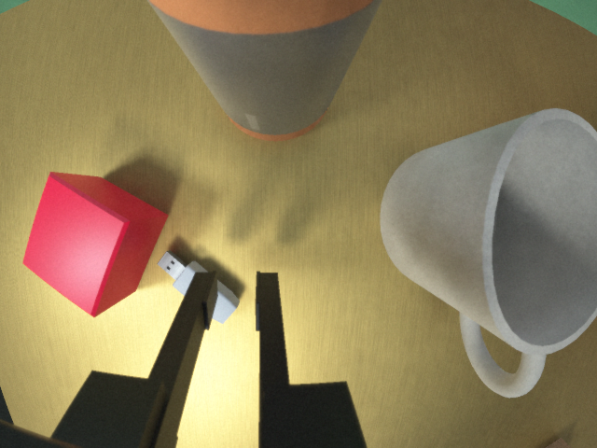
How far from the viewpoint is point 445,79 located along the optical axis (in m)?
0.147

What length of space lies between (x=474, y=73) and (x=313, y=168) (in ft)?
0.361

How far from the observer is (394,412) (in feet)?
0.526

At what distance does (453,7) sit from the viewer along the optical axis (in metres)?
0.144

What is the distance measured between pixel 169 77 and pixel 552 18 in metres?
0.266

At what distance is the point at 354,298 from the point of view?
0.153 m

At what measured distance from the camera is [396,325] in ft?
0.511

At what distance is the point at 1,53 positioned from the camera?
5.09 inches

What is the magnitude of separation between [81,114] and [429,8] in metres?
0.204

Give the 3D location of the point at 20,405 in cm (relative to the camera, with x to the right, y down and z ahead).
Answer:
(-20.8, 14.3, 14.9)

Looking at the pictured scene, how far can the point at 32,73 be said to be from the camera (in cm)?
13.3

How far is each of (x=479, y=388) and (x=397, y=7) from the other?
0.230m

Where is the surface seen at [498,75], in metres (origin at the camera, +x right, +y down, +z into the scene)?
(0.120, -0.086, 0.149)

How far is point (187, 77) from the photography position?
0.141 metres
